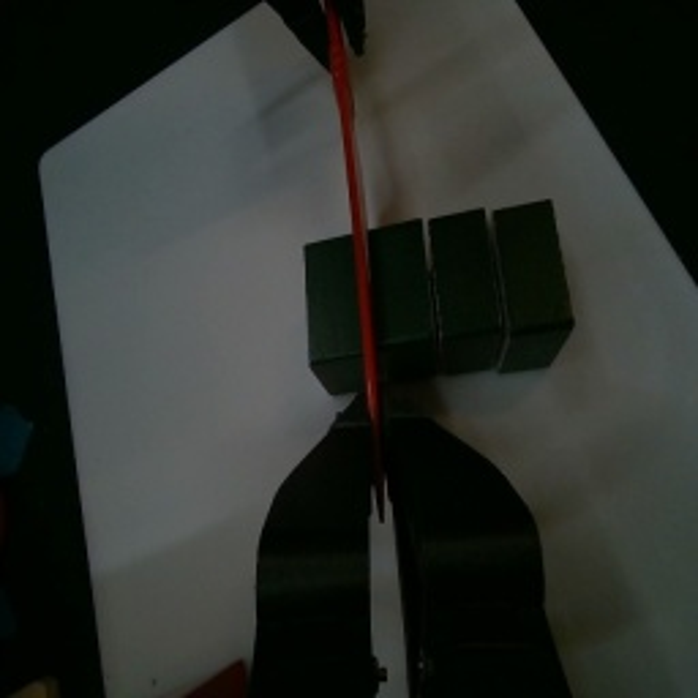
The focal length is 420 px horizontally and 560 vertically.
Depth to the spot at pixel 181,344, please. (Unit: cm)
19.7 centimetres.
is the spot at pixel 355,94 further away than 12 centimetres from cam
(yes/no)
Yes.
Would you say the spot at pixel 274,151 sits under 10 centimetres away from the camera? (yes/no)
No.
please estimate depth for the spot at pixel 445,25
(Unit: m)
0.212 metres.
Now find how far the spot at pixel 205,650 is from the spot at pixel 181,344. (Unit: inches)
3.9 inches.
